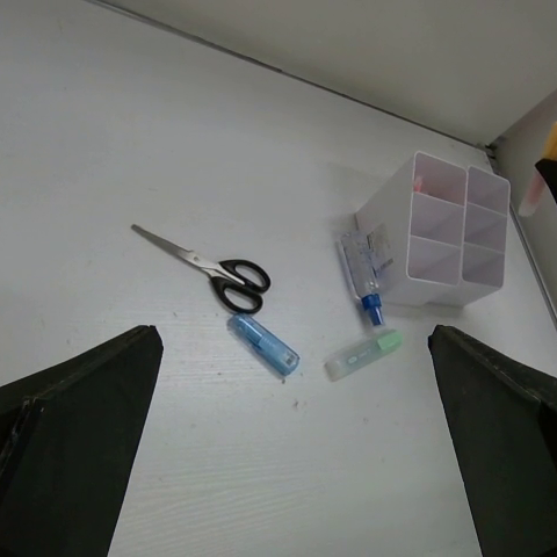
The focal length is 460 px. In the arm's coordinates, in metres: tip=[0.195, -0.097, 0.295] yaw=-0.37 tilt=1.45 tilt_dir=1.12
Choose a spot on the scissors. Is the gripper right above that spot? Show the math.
Scissors: pixel (225, 277)
Where the gripper would land: (129, 465)
Offset right in the picture ≈ 0.062 m
Offset up in the picture ≈ 0.194 m
Picture right, in the arm's axes = (cos(yaw), sin(yaw)) = (cos(-0.37), sin(-0.37)) = (0.932, -0.362)
Picture up, in the arm's axes = (-sin(yaw), cos(yaw)) = (0.362, 0.932)
Move = offset right * picture right + offset up * picture up = 0.062 * (0.932, -0.362) + 0.194 * (0.362, 0.932) = (0.128, 0.158) m
New position = tip + move = (0.195, -0.097) + (0.128, 0.158) = (0.323, 0.061) m
Distance to move = sqrt(0.128^2 + 0.158^2) = 0.203 m
Lined up (within 0.02 m)? 0.203 >= 0.02, so no
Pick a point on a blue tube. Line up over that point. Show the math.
Blue tube: pixel (277, 354)
Where the gripper would land: (129, 465)
Offset right in the picture ≈ 0.125 m
Offset up in the picture ≈ 0.117 m
Picture right, in the arm's axes = (cos(yaw), sin(yaw)) = (cos(-0.37), sin(-0.37)) = (0.932, -0.362)
Picture up, in the arm's axes = (-sin(yaw), cos(yaw)) = (0.362, 0.932)
Move = offset right * picture right + offset up * picture up = 0.125 * (0.932, -0.362) + 0.117 * (0.362, 0.932) = (0.159, 0.064) m
New position = tip + move = (0.195, -0.097) + (0.159, 0.064) = (0.354, -0.033) m
Distance to move = sqrt(0.159^2 + 0.064^2) = 0.171 m
Already lined up (within 0.02 m)? 0.171 >= 0.02, so no
